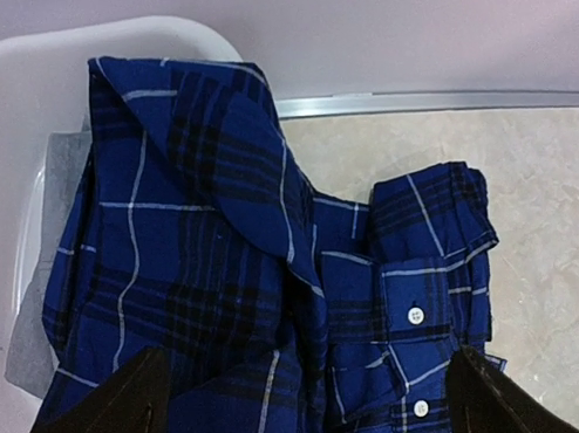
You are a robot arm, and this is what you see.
Prompt: Which direction, right or left, would you tug the white button near (415,314) to get it farther from the middle of the image?
A: left
B: right
Response: B

Prompt: In a top-bottom mirrored copy of this photo, which side shows the white button near (415,314), right or left?
A: right
B: left
Response: A

Prompt: To slide the grey garment near (32,361) away from the centre of the photo, which side of it should I push, left or right?
A: left
B: right
Response: B

